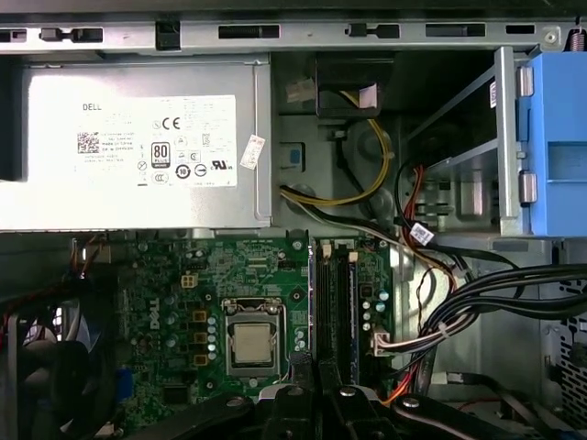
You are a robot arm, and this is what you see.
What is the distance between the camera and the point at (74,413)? 21 cm.
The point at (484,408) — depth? 30 cm.
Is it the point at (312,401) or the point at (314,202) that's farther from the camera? The point at (314,202).
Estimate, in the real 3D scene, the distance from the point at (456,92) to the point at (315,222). 15 cm.
